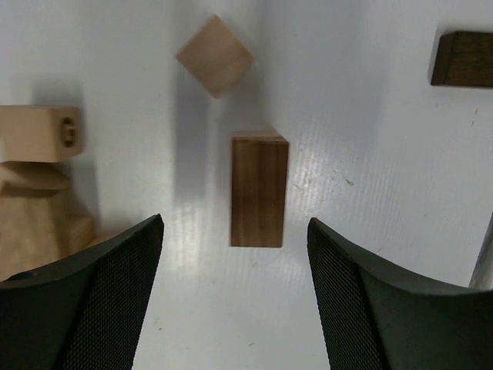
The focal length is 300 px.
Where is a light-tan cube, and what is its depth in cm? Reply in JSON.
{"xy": [216, 55], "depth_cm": 15.5}
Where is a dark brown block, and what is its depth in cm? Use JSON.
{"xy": [259, 190], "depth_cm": 15.9}
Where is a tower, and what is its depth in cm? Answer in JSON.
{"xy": [34, 185], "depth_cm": 17.2}
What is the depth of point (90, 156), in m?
0.196
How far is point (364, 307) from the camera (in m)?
0.076
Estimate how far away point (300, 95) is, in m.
0.189
